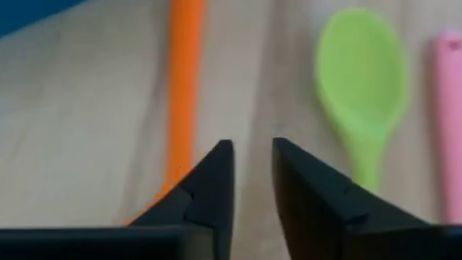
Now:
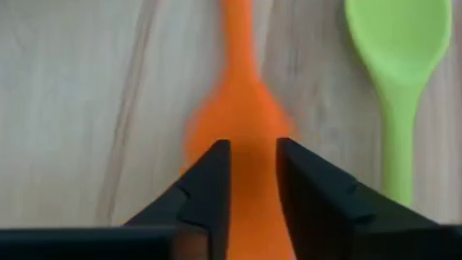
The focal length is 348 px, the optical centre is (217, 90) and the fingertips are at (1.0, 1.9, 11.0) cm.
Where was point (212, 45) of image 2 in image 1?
[211, 106]
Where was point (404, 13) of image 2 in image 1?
[365, 79]
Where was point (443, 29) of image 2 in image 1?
[401, 90]
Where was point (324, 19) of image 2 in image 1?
[301, 87]
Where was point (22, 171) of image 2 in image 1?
[57, 202]
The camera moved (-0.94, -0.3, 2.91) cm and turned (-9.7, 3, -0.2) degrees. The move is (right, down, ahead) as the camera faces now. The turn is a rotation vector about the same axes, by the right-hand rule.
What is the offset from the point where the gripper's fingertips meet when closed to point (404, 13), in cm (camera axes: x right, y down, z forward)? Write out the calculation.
In image 1: (365, 79)
Lens distortion: small
With the camera's turn undone = (365, 79) rotated by (9.7, -3, 0.2) degrees = (347, 20)
Shift in x = 347 - 404 = -57 px
Pixels from centre = 347 - 217 = 130 px
Depth = (focal length · move right - pixels from centre · move ahead) / shift = (348 · (-0.94) - 130 · 2.91) / (-57) = (-327.12 - 378.3) / (-57) = -705.42 / (-57) = 12.4 cm
Right of the camera = (x - centre x) · depth / focal length = (404 - 217) · 12.4 / 348 = 6.7 cm
Down from the camera = (y - centre y) · depth / focal length = (13 - 90) · 12.4 / 348 = -2.7 cm
From the fingertips = (right, down, depth) - fingertips = (6.7, -2.7, 12.4) - (1.0, 1.9, 11.0) = (5.7, -4.6, 1.4) cm
Between the fingers? no
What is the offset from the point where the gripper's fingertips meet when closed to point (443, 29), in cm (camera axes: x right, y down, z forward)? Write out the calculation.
In image 1: (401, 90)
Lens distortion: small
With the camera's turn undone = (401, 90) rotated by (9.7, -3, 0.2) degrees = (381, 32)
Shift in x = 381 - 443 = -62 px
Pixels from centre = 381 - 217 = 164 px
Depth = (focal length · move right - pixels from centre · move ahead) / shift = (348 · (-0.94) - 164 · 2.91) / (-62) = (-327.12 - 477.24) / (-62) = -804.36 / (-62) = 13.0 cm
Right of the camera = (x - centre x) · depth / focal length = (443 - 217) · 13.0 / 348 = 8.4 cm
Down from the camera = (y - centre y) · depth / focal length = (29 - 90) · 13.0 / 348 = -2.3 cm
From the fingertips = (right, down, depth) - fingertips = (8.4, -2.3, 13.0) - (1.0, 1.9, 11.0) = (7.4, -4.2, 2.0) cm
Between the fingers? no
